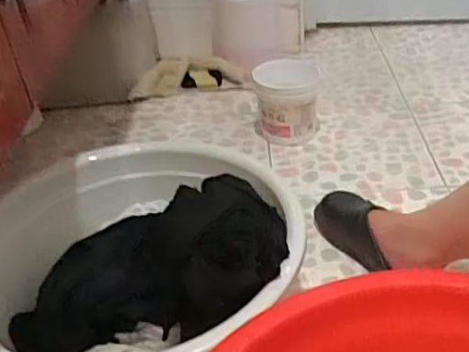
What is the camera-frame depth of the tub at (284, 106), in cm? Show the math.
Edge pixels: (287, 56), (286, 144)
Real span across the view ~ 16.6 cm
Apparent span = sqrt((287 - 286)**2 + (144 - 56)**2) = 88 px
Focal length ~ 550 px
Depth = focal length * real span / apparent span = 550 * 16.6 / 88 = 103.8 cm
